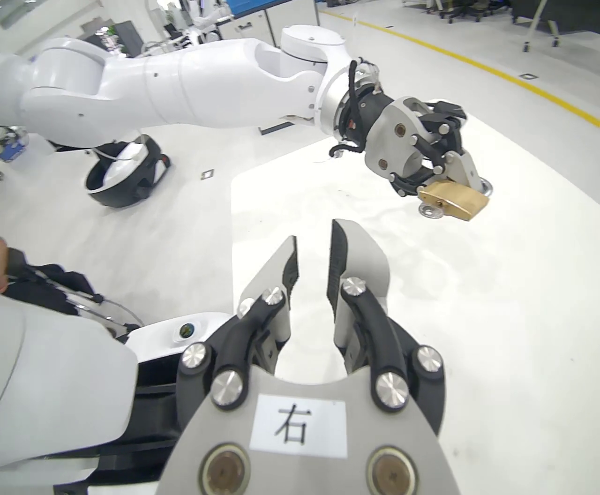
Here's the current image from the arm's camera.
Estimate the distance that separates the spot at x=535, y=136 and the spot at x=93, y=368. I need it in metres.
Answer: 2.302 metres
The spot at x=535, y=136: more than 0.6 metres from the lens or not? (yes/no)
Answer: yes
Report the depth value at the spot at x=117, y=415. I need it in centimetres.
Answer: 32.7 centimetres
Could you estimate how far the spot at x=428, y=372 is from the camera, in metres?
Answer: 0.068 metres
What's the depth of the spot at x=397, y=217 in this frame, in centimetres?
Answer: 38.1 centimetres
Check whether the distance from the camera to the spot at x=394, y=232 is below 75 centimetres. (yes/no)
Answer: yes
